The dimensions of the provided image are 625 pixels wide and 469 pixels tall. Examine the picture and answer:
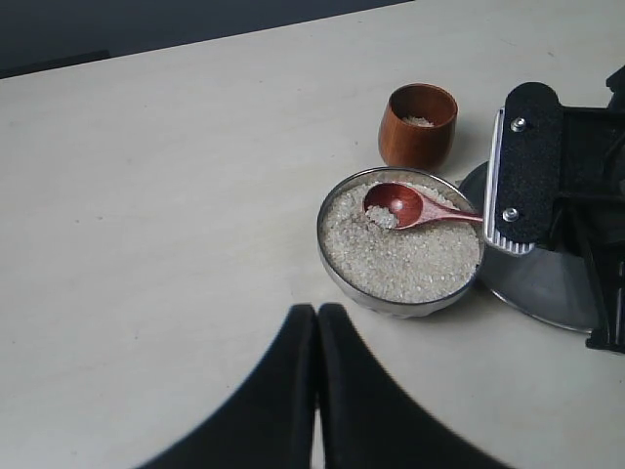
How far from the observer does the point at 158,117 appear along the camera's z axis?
1.880ft

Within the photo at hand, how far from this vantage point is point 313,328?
10.1cm

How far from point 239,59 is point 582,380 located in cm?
52.5

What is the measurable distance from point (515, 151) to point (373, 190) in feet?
0.602

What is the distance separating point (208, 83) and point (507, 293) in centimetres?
42.6

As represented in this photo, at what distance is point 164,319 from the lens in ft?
1.372

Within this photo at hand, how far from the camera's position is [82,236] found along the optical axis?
47.0cm

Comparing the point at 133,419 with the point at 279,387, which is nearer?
the point at 279,387

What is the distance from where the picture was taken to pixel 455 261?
1.275 ft

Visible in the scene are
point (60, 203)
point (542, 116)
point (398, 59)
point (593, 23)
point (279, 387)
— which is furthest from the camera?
point (593, 23)

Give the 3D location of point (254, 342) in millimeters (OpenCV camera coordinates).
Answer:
(-47, 110, 407)

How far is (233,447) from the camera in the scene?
0.203ft

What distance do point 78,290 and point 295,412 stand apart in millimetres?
420

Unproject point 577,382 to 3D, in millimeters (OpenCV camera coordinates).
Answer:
(211, 134, 385)

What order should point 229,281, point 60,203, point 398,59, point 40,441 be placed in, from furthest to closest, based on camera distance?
point 398,59, point 60,203, point 229,281, point 40,441

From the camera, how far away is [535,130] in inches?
10.22

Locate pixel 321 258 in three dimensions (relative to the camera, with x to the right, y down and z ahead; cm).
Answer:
(0.9, 3.7, 38.7)

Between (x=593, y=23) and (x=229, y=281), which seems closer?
(x=229, y=281)

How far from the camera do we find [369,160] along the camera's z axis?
532 mm

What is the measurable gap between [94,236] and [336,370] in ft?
1.449

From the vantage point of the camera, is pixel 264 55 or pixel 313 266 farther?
pixel 264 55

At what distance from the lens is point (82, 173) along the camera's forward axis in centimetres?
52.0

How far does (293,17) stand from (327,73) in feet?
0.988

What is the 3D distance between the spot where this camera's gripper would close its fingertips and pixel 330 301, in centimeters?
31.4

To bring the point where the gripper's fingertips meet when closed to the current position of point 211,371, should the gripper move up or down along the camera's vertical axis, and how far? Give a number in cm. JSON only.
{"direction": "down", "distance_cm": 9.7}

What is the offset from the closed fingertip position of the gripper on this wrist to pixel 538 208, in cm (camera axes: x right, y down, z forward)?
(11.7, -3.4, 13.3)

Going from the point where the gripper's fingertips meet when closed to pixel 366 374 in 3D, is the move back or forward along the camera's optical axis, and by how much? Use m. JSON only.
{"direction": "back", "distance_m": 0.037}
